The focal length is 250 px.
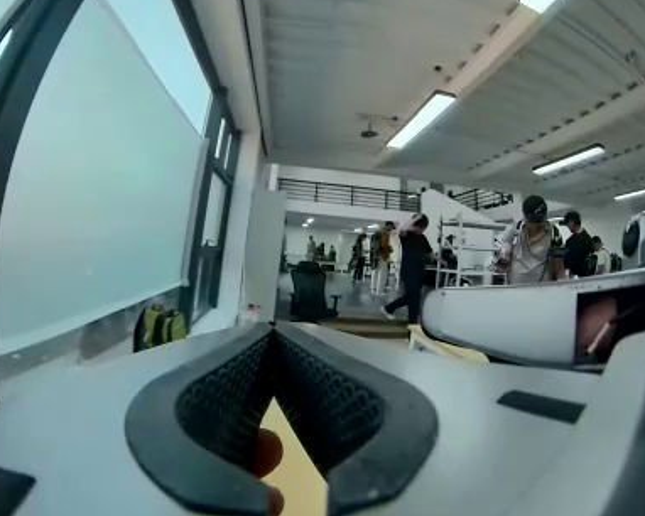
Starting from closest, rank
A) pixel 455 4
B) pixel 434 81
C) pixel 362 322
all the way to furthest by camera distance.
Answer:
pixel 455 4 → pixel 434 81 → pixel 362 322

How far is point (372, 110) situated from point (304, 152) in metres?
1.656

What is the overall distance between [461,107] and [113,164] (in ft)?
10.833

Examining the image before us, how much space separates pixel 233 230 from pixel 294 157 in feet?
6.442

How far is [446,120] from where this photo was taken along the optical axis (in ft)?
9.256

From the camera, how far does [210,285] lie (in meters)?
2.752

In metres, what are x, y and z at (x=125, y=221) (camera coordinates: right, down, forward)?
(-0.932, -0.138, 0.990)

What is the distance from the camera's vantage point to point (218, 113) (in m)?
1.886

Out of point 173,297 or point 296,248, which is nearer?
point 173,297

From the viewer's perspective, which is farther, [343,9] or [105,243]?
[343,9]

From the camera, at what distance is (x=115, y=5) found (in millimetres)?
481

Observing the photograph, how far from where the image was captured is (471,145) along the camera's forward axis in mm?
3432

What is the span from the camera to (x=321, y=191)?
501.4 centimetres

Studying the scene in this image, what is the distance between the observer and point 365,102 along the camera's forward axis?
2536 millimetres

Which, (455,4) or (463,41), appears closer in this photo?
(455,4)

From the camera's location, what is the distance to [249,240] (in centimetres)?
286.3

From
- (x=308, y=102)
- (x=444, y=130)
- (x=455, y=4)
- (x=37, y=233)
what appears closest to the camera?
(x=37, y=233)

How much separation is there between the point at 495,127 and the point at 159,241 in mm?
3927

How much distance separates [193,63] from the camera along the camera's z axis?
1327mm

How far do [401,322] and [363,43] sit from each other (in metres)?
3.813

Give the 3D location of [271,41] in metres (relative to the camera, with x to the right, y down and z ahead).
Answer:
(-0.362, -1.786, 1.604)

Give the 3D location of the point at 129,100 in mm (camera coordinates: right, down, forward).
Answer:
(-843, -675, 776)

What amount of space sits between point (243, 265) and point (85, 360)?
2001 millimetres
